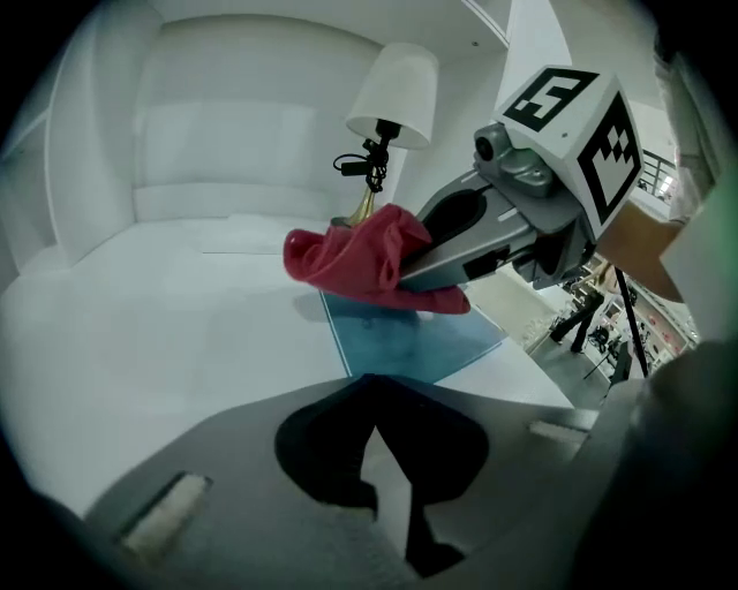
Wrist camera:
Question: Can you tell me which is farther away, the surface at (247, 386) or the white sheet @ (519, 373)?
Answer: the white sheet @ (519, 373)

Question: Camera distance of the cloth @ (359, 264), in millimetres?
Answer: 108 millimetres

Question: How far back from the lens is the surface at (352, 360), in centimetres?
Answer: 11.9 centimetres

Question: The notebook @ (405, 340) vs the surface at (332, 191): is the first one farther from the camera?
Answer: no

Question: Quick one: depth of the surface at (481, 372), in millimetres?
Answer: 148 millimetres

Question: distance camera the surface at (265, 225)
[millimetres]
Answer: 297 millimetres

